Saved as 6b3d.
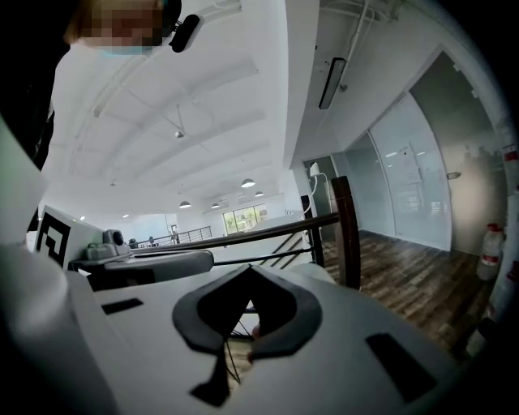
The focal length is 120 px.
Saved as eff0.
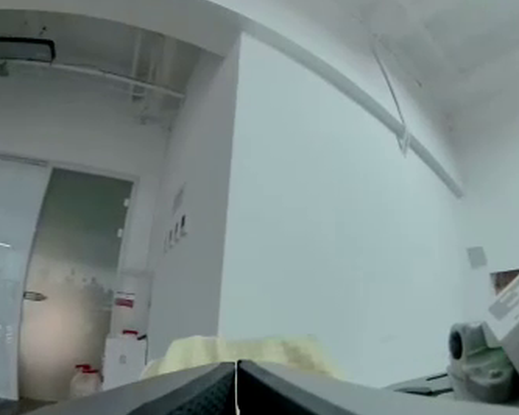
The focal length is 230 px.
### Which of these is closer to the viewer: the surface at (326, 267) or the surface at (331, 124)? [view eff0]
the surface at (326, 267)

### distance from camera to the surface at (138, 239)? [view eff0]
2.15 m

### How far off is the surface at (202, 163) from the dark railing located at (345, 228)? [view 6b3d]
4.56 m

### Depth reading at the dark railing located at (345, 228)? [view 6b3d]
0.79 m

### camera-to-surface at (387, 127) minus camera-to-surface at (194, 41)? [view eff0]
0.40 m

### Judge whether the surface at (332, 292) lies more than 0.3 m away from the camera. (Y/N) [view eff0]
Y

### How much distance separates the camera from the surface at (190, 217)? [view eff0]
0.84 m

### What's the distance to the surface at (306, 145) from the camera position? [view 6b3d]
3.18 m

